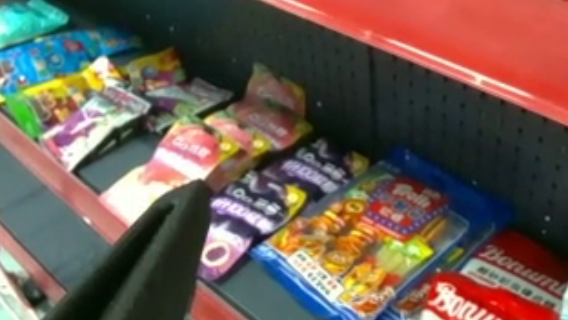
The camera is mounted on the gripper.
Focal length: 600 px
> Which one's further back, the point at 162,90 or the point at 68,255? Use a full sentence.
Between the point at 162,90 and the point at 68,255, the more distant from the lens is the point at 68,255.
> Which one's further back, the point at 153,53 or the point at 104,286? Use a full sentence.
Between the point at 153,53 and the point at 104,286, the more distant from the lens is the point at 153,53.
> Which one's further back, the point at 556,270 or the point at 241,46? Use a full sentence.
Between the point at 556,270 and the point at 241,46, the more distant from the lens is the point at 241,46.
